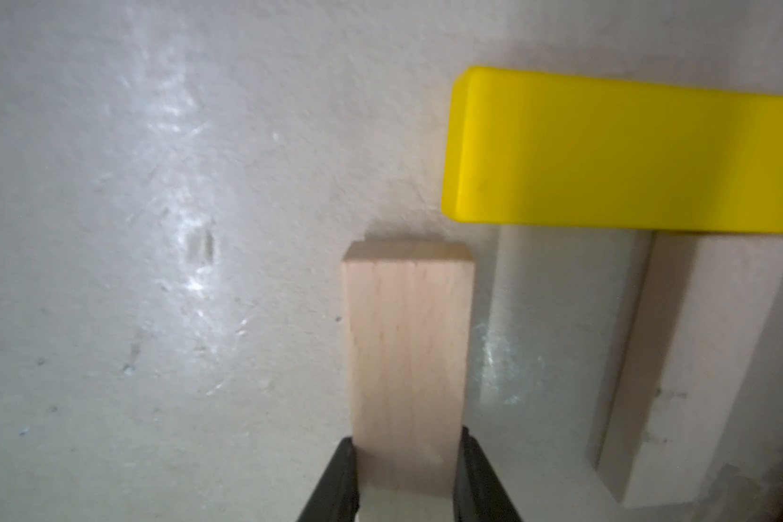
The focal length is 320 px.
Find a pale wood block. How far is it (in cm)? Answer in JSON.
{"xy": [713, 277], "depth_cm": 8.5}
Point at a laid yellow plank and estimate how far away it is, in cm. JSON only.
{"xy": [568, 150], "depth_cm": 7.2}
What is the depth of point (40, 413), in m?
0.090
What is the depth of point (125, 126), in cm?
7.2
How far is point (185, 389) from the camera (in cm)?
9.3
